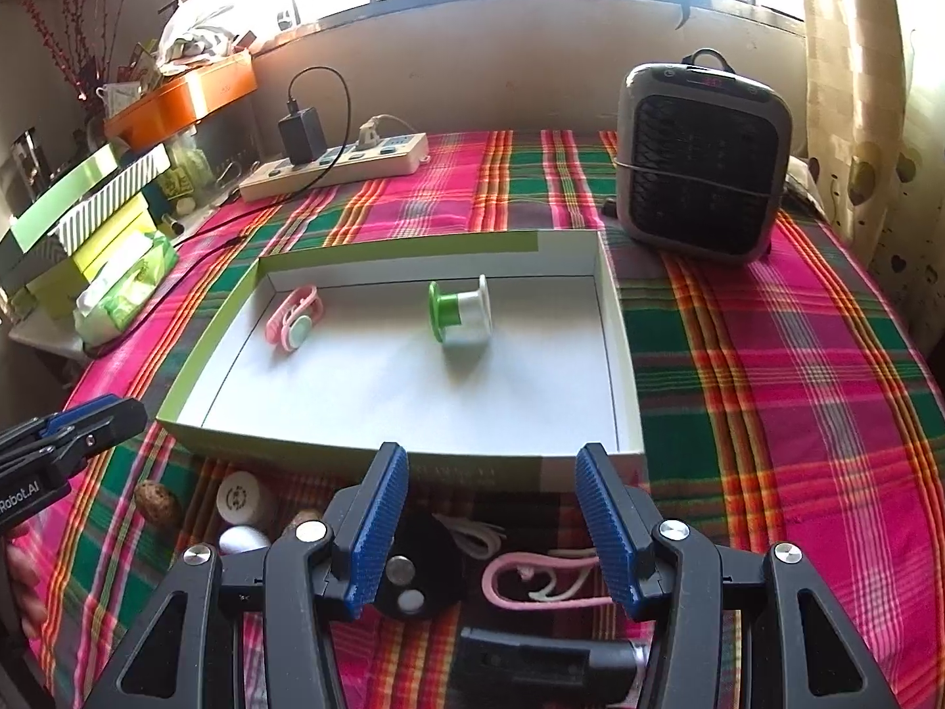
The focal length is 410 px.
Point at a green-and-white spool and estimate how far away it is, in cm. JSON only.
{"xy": [462, 318], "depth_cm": 21.0}
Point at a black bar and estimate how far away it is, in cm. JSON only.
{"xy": [542, 657], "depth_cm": 10.3}
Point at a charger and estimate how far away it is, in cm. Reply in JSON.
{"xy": [301, 136], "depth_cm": 40.1}
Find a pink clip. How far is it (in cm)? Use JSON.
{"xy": [295, 325], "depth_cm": 23.2}
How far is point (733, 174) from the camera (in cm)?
19.8
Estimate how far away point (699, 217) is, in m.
0.23
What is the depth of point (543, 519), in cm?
15.7
